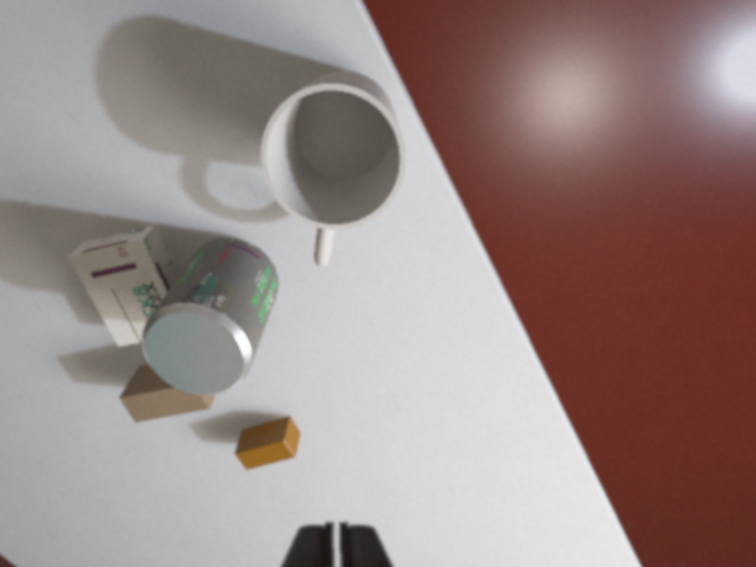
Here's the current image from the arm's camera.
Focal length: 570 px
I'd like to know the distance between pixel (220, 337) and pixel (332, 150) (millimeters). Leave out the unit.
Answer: 150
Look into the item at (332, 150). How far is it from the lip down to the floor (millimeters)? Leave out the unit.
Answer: 71
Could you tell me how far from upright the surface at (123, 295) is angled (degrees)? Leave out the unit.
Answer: 90
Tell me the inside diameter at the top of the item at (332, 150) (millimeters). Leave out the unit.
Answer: 77
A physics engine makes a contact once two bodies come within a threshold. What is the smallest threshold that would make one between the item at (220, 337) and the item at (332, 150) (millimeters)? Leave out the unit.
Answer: 47
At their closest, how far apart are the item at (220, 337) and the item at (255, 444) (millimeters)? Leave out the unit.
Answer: 113
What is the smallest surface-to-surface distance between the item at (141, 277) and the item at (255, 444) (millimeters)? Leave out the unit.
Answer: 128
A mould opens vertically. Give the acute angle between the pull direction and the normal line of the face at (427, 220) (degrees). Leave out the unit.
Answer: 0
